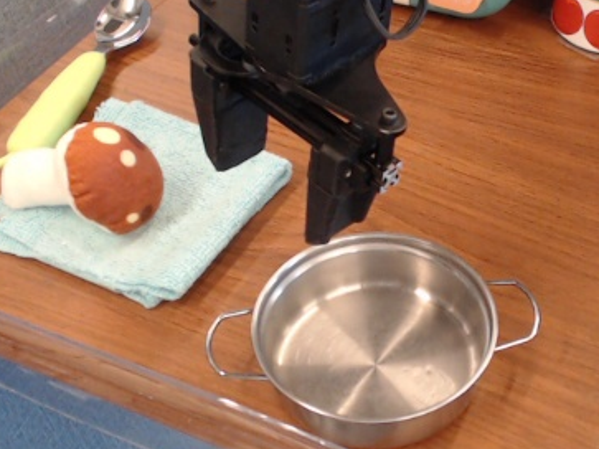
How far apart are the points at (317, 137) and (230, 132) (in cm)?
5.2
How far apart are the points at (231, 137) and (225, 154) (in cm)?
0.7
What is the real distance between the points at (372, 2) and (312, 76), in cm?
3.3
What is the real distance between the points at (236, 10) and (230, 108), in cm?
3.8
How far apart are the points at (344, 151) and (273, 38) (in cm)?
4.4
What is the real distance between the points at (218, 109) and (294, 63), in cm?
5.6
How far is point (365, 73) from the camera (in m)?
0.346
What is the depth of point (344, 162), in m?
0.336
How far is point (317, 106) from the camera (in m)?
0.358
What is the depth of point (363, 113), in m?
0.329
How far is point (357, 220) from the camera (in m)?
0.383
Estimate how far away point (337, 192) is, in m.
0.345
